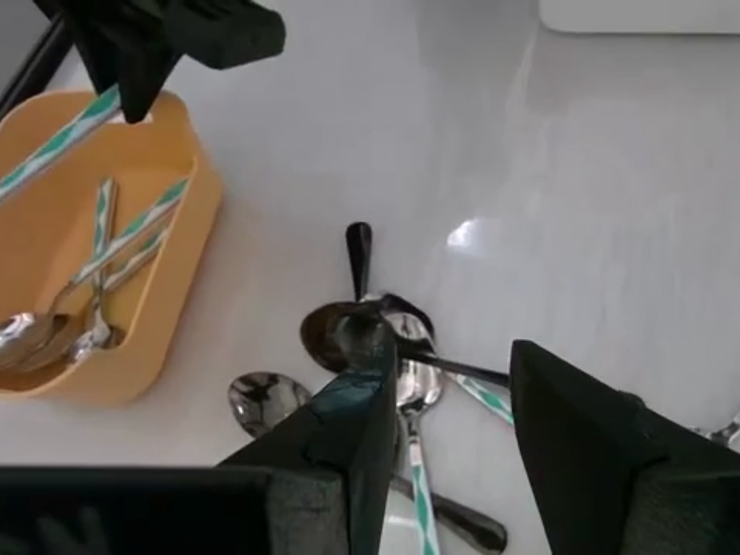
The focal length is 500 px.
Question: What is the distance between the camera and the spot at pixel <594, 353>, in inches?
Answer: 11.3 in

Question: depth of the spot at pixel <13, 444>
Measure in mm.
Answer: 351 mm

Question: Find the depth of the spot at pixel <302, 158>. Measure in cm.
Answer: 40.3 cm

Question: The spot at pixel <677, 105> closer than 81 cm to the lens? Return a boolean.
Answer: True

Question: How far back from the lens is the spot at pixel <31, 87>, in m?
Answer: 0.496 m

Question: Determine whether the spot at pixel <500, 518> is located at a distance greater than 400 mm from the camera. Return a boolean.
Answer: False

